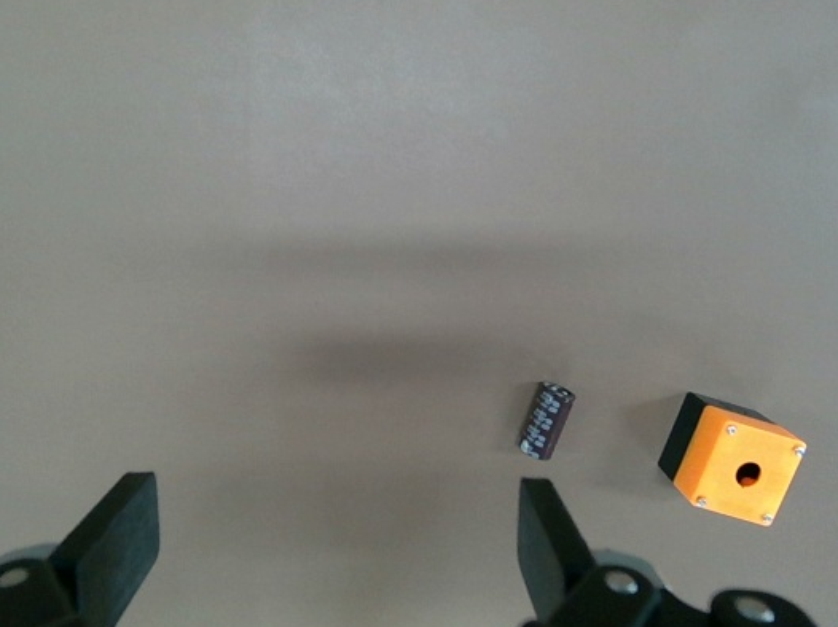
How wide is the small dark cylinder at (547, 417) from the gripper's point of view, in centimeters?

That'd be about 3.2 centimeters.

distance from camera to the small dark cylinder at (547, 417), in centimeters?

It's about 52.2 centimeters away.

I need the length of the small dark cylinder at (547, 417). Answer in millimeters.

Looks like 65 millimeters.

